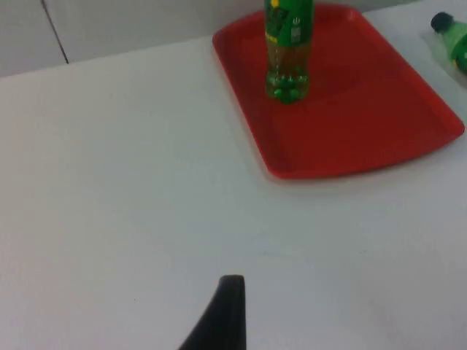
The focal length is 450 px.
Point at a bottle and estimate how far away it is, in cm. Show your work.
Pixel: (289, 17)
Opposite edges: (268, 51), (309, 51)
Span in pixels = 309 - 268 = 41 px
Actual span ≈ 5.2 cm
Distance = focal length · actual span / span in pixels = 450 · 5.2 / 41 = 57.1 cm
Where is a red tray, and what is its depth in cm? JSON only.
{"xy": [368, 116], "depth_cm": 60.0}
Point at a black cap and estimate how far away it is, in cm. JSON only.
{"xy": [443, 20], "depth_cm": 68.1}
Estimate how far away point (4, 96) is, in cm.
67.7
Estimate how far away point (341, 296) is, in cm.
43.0
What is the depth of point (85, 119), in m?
0.63
